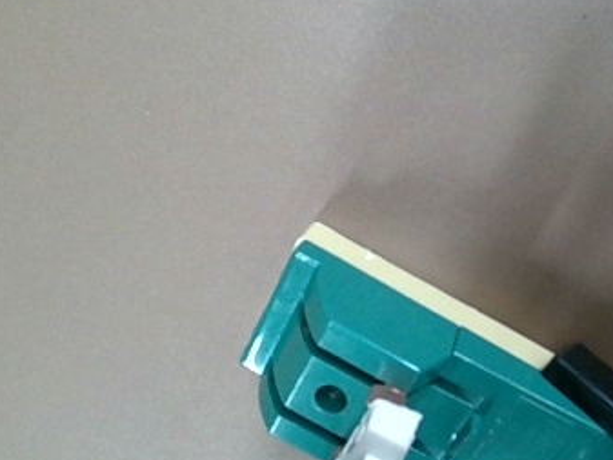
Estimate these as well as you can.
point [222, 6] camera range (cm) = 20.6
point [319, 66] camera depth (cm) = 20.2
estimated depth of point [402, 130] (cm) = 20.1
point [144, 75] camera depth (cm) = 21.9
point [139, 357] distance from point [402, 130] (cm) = 12.4
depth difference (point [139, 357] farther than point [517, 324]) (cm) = 4.5
